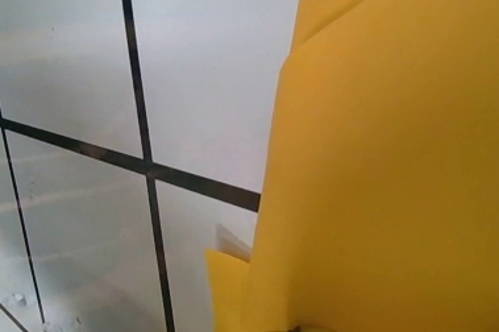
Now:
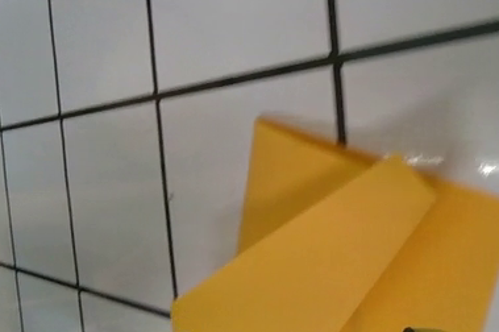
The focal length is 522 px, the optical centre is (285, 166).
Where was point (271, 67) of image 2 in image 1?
out of view
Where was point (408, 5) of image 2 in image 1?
out of view
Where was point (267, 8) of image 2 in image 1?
out of view
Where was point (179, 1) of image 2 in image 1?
out of view
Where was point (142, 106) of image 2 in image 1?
out of view
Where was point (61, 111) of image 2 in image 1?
out of view
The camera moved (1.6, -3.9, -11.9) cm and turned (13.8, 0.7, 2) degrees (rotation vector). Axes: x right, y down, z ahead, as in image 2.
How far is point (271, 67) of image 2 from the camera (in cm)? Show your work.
Match in image 1: out of view, so can't triangulate
Depth by eye ≈ 18.1 cm
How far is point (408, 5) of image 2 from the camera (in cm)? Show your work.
Match in image 1: out of view, so can't triangulate
Depth by eye ≈ 14.3 cm
